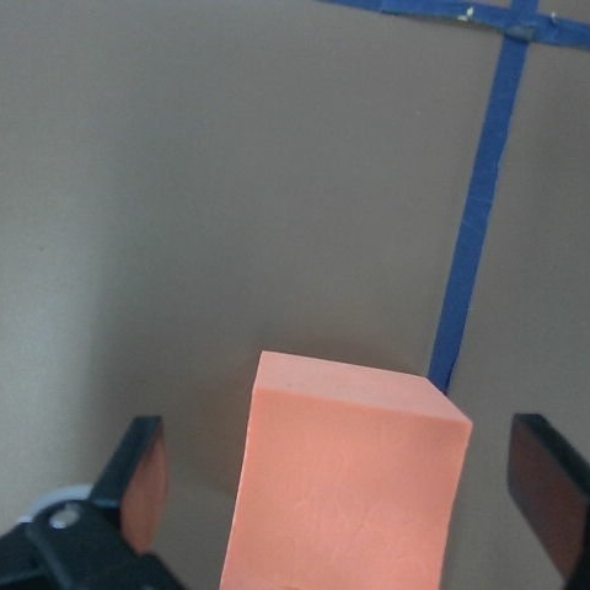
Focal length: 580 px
hand-cam up/down offset from the gripper's centerline to the orange block:
down: 0.4 cm
left/right shift for the orange block:
right: 0.6 cm
